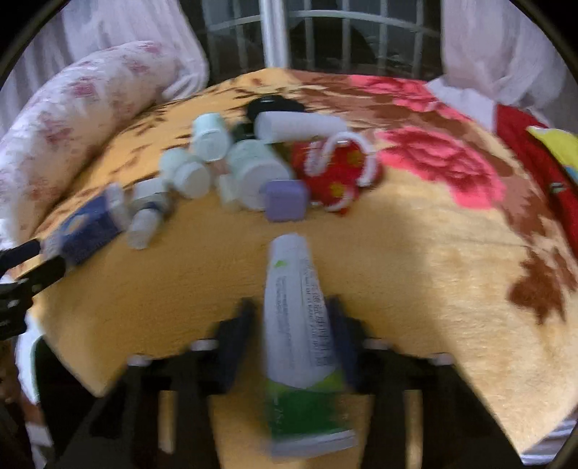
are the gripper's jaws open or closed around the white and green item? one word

Open

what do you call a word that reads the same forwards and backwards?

A palindrome

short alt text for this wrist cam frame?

Gripper over a cluttered floral-covered table

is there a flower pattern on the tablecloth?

Yes, it has a floral pattern.

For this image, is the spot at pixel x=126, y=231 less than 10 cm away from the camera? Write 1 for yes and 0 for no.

0

